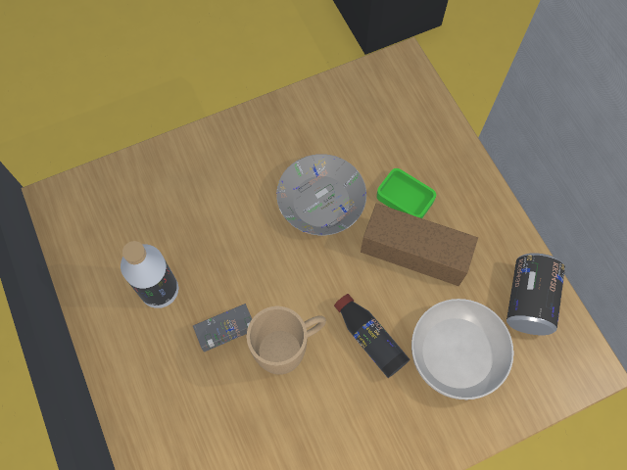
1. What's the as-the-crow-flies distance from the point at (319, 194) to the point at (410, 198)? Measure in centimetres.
About 15.4 cm
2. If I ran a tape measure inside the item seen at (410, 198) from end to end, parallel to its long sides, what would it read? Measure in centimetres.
About 7.9 cm
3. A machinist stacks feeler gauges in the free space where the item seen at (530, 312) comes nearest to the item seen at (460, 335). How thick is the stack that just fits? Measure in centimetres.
About 1.0 cm
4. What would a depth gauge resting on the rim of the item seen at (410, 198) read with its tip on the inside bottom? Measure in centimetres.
About 1.7 cm
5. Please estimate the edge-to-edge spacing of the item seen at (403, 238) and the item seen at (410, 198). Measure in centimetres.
About 2.0 cm
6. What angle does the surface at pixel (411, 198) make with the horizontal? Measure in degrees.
About 0 deg
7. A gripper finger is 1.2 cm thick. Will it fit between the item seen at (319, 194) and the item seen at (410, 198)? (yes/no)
Yes
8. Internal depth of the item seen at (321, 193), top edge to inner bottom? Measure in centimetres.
About 2.9 cm
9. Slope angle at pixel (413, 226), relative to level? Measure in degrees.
About 0 deg
